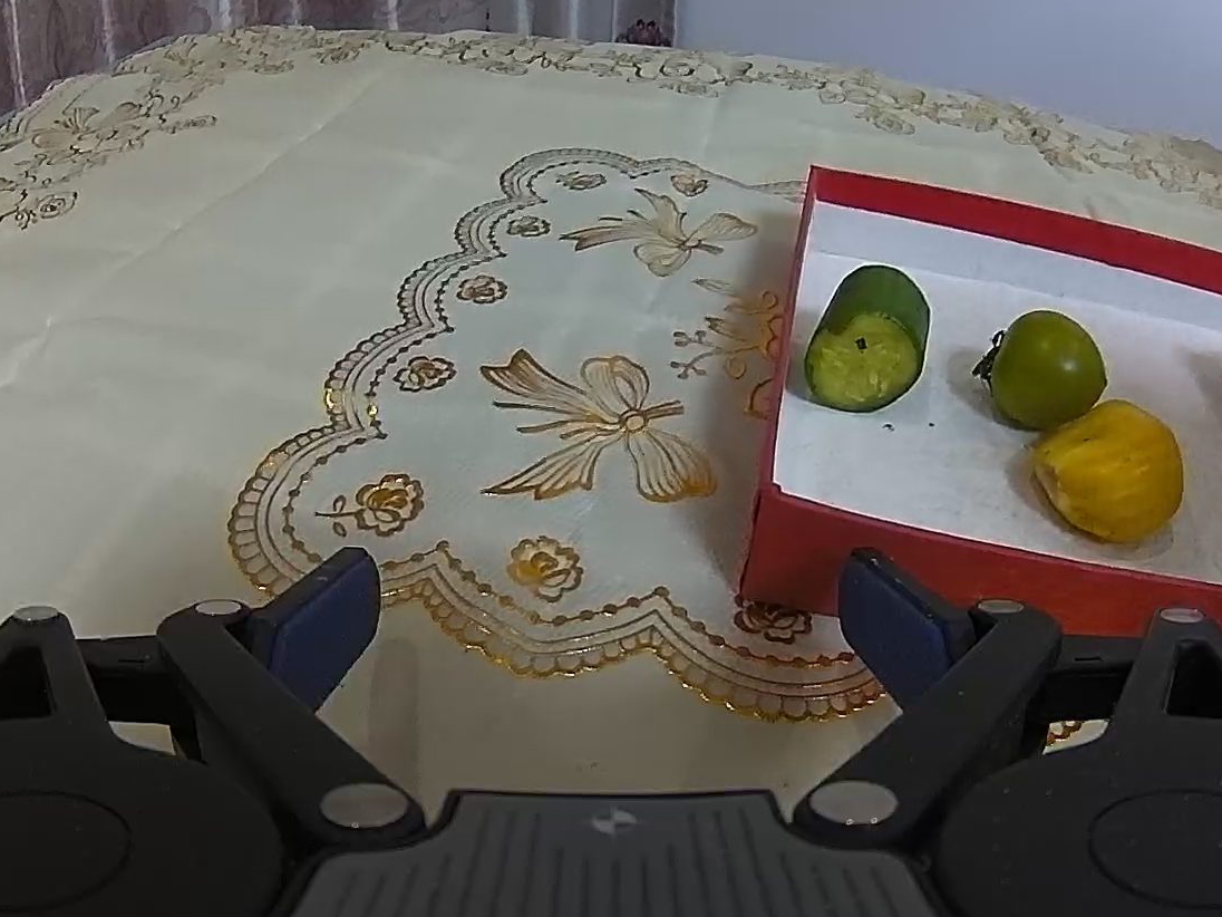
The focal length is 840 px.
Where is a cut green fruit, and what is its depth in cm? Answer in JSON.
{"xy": [869, 349], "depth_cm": 22.4}
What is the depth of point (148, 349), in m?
0.24
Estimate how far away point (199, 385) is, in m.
0.23
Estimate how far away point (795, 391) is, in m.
0.24
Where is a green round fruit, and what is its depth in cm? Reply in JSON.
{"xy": [1048, 375], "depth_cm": 21.6}
